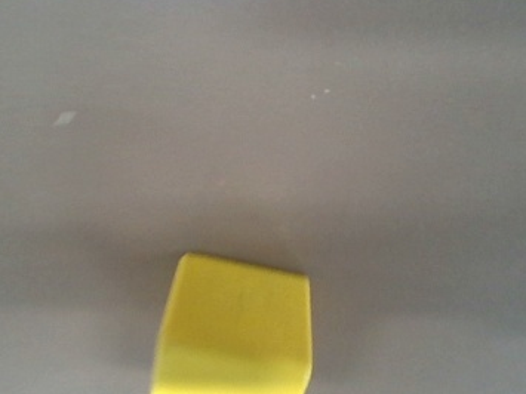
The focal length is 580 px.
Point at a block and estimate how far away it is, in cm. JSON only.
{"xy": [233, 344], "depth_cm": 18.6}
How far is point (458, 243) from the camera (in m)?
0.211
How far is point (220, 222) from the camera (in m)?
0.215
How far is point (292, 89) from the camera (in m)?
0.185
